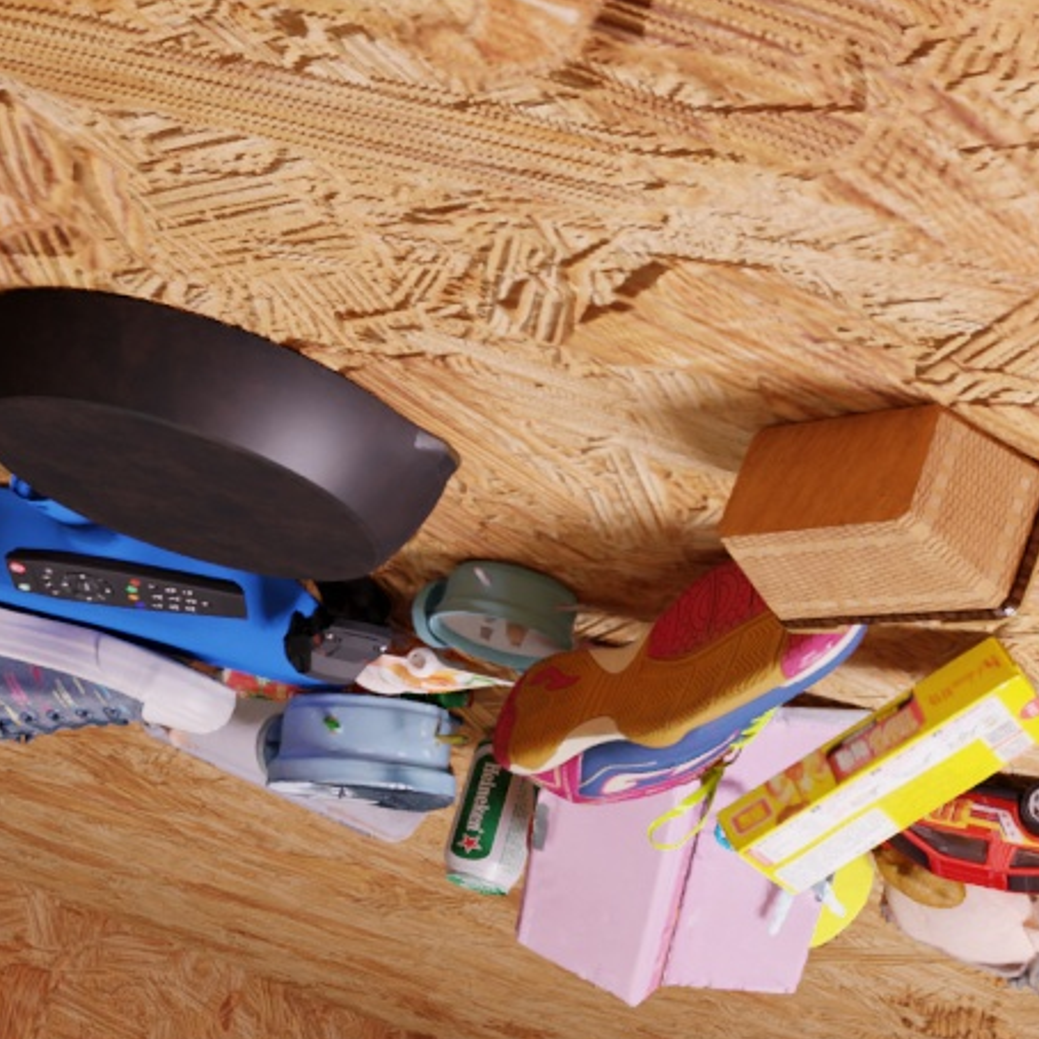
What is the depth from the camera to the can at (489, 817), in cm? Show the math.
Opposite edges: (489, 741), (456, 885)
Physical size parallel to the image plane: about 9.7 cm
Apparent size = sqrt((489 - 456)^2 + (885 - 741)^2) = 148 px
Focal length: about 2100 px
Depth = focal length * physical size / apparent size = 2100 * 9.7 / 148 = 137.6 cm
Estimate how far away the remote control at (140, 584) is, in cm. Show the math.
Opposite edges: (6, 567), (245, 604)
Physical size parallel to the image plane: about 12.4 cm
Apparent size = sqrt((245 - 6)^2 + (604 - 567)^2) = 242 px
Depth = focal length * physical size / apparent size = 2100 * 12.4 / 242 = 107.6 cm
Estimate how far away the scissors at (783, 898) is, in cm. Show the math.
Opposite edges: (716, 844), (845, 900)
Physical size parallel to the image plane: about 7.6 cm
Apparent size = sqrt((845 - 716)^2 + (900 - 844)^2) = 141 px
Depth = focal length * physical size / apparent size = 2100 * 7.6 / 141 = 113.2 cm
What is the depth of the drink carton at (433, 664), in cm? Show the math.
Opposite edges: (355, 679), (513, 674)
Physical size parallel to the image plane: about 8.7 cm
Apparent size = sqrt((513 - 355)^2 + (679 - 674)^2) = 158 px
Depth = focal length * physical size / apparent size = 2100 * 8.7 / 158 = 115.6 cm
